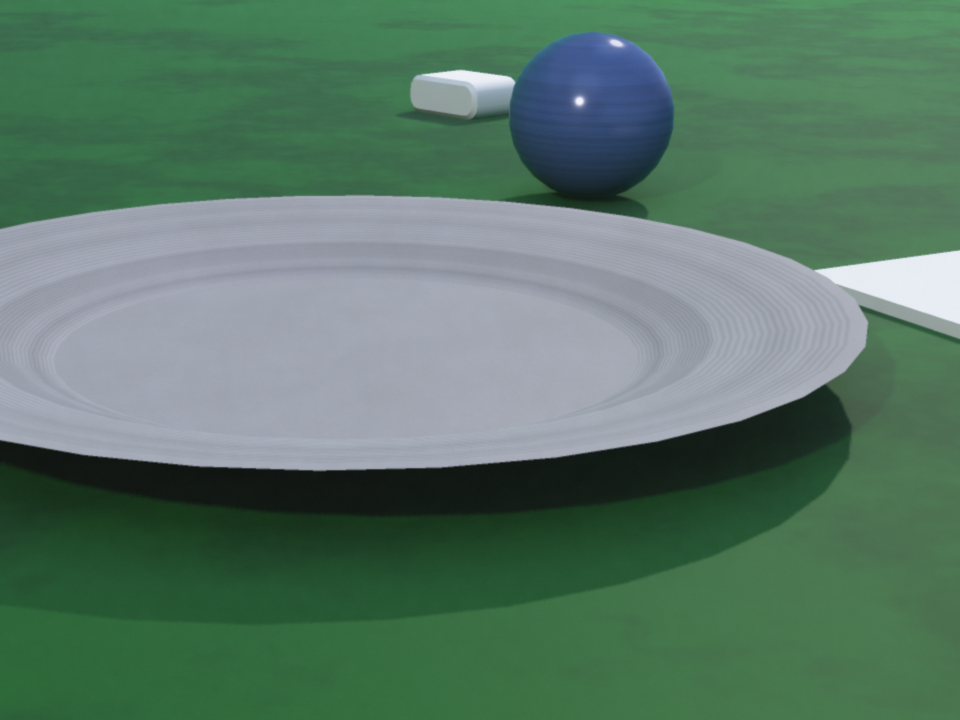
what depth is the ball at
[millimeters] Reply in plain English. About 517 millimeters from the camera.
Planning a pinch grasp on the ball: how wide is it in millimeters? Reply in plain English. I'd estimate 50 millimeters.
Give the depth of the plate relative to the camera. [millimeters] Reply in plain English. I'd say 381 millimeters.
